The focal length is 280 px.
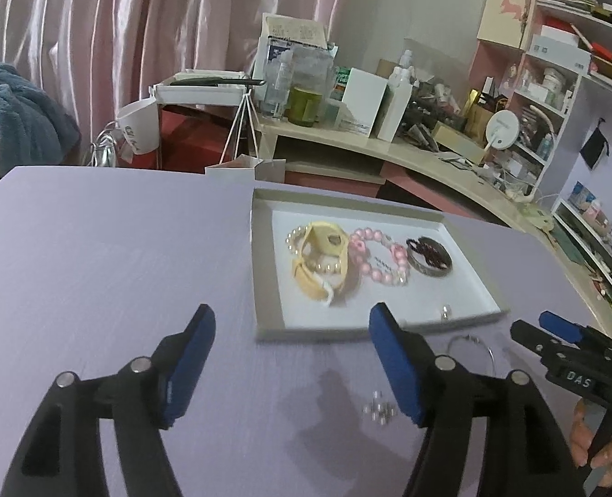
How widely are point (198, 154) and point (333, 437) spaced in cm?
63.4

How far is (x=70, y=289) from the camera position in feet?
0.611

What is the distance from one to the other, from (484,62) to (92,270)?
1.553 meters

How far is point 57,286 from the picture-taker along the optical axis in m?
0.181

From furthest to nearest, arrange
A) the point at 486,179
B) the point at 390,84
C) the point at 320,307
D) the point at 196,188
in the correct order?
the point at 486,179
the point at 390,84
the point at 196,188
the point at 320,307

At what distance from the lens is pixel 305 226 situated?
1.102ft

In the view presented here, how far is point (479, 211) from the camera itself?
0.727 m

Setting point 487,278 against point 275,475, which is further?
point 487,278

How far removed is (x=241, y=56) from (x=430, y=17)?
795 mm

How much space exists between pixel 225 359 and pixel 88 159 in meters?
0.797

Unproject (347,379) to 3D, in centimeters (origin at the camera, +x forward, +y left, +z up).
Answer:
(20.3, -3.4, -10.3)

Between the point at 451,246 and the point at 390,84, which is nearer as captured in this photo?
the point at 451,246

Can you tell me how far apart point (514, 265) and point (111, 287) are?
594 mm

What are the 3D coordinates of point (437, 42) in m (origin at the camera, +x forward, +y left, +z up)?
(0.851, -0.574, 0.861)

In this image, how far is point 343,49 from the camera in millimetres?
852

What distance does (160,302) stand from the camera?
21.1 cm

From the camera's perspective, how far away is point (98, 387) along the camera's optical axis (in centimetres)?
5.9

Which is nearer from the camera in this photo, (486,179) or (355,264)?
(355,264)

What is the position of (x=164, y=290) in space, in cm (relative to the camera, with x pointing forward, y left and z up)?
(22.1, 12.4, -3.7)

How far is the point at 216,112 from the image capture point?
722 mm

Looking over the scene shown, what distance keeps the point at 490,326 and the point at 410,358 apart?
0.285m

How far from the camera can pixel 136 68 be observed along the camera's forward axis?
2.203 ft

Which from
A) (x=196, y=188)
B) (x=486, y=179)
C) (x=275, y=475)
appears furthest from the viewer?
(x=486, y=179)
